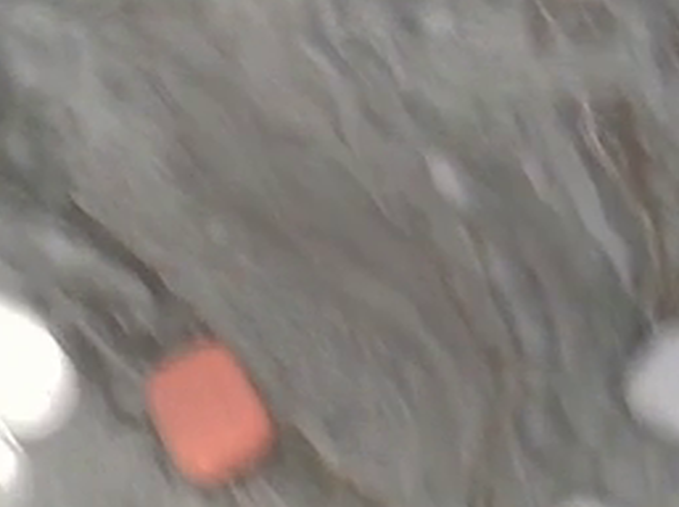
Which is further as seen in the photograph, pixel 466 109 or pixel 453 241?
pixel 466 109

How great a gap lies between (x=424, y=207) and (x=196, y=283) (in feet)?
0.37

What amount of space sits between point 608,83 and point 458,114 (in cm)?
7.4

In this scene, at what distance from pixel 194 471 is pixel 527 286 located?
0.17m

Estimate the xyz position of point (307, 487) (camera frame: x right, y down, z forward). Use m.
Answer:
(-0.014, 0.097, 0.424)

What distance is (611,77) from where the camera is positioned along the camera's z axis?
0.53 m

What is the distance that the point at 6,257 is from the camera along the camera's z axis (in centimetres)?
52.0

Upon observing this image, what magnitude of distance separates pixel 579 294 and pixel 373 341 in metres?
0.09

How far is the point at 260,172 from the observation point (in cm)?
52.7

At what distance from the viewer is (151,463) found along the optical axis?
441 millimetres

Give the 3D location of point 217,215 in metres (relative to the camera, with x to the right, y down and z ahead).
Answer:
(-0.062, -0.019, 0.515)

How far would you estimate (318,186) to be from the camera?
515 mm

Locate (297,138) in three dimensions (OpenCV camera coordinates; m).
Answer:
(-0.023, -0.059, 0.536)

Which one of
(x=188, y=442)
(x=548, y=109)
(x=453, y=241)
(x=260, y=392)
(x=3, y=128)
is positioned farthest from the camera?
(x=3, y=128)

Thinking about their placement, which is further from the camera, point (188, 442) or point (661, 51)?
point (661, 51)

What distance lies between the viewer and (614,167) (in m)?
0.50

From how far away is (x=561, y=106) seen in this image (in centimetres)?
52.1

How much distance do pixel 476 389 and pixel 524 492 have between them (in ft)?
0.16

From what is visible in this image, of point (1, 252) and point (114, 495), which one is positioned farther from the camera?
point (1, 252)

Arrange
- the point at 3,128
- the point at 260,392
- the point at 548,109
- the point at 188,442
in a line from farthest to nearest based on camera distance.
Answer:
the point at 3,128
the point at 548,109
the point at 260,392
the point at 188,442

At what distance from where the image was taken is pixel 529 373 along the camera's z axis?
44.0cm

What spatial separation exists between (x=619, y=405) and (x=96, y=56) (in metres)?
0.35

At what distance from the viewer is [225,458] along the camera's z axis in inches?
16.40
